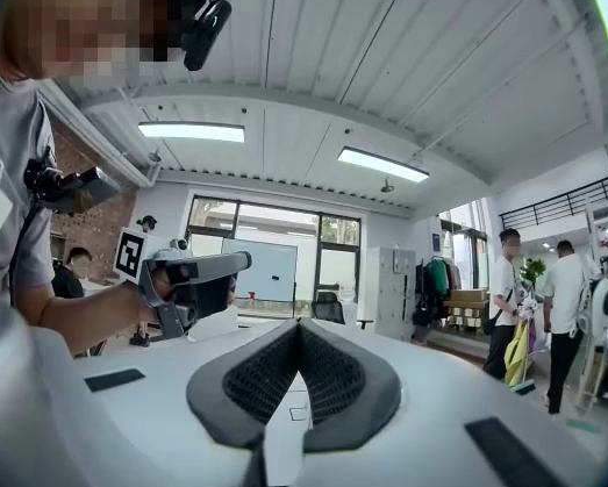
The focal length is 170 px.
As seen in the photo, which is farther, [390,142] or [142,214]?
[142,214]

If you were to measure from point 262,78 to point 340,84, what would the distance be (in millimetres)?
698

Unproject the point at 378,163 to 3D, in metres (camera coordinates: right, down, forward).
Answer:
(0.822, -0.872, 1.743)

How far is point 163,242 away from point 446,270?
459.6 cm

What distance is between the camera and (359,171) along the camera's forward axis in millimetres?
2567

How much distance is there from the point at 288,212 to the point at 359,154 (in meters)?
2.082

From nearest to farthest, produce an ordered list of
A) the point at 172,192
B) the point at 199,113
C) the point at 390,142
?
the point at 199,113
the point at 390,142
the point at 172,192

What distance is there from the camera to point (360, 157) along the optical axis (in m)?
1.687

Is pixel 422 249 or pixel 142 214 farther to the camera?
pixel 422 249

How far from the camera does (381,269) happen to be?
9.720 ft

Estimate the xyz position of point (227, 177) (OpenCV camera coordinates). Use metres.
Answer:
(-1.406, -1.208, 2.933)

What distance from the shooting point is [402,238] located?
3.702 meters

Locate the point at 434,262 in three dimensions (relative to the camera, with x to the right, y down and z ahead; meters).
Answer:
(2.843, 0.434, 3.369)

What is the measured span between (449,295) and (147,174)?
252.30 inches

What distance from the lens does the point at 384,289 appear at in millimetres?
2926

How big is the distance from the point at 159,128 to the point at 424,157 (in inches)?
125.45

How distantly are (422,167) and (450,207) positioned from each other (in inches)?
46.87

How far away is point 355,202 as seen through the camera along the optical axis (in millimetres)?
3435

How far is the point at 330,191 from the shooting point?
334.2 centimetres

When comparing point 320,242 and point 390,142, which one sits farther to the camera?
point 320,242

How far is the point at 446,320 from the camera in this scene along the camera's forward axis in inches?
121.04

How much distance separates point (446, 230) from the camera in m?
4.300

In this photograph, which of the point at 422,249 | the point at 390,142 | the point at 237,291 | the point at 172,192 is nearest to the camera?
the point at 390,142
